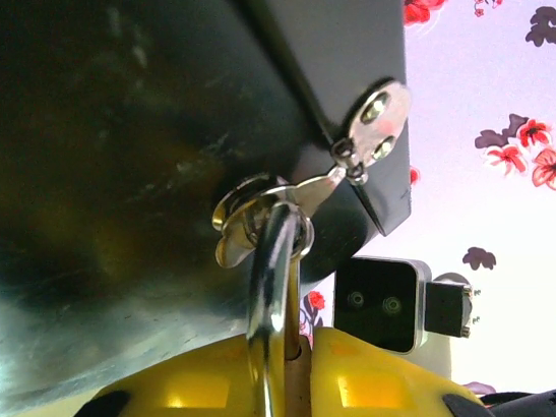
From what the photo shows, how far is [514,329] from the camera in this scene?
1.782 ft

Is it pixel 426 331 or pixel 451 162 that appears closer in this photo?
pixel 426 331

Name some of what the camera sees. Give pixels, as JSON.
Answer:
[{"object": "padlock", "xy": [268, 303]}]

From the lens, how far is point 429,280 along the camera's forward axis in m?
0.192

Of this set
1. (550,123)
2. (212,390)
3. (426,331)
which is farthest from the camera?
(550,123)

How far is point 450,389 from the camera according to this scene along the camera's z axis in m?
0.065

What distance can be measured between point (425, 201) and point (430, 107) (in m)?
0.141

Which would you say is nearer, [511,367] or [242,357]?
[242,357]

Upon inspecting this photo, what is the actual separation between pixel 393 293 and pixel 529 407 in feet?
0.355

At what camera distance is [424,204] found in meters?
0.584

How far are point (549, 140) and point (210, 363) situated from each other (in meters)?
0.618

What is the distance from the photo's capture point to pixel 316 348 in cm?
8.0

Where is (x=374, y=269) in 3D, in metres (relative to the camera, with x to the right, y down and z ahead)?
(0.046, 0.029, 0.193)

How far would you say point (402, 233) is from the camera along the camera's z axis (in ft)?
1.938

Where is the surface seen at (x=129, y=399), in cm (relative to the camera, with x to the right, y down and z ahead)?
(-2.3, 3.0, 6.2)

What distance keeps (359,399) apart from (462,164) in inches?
22.42

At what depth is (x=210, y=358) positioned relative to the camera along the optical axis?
0.076 metres

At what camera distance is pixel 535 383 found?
0.533 metres
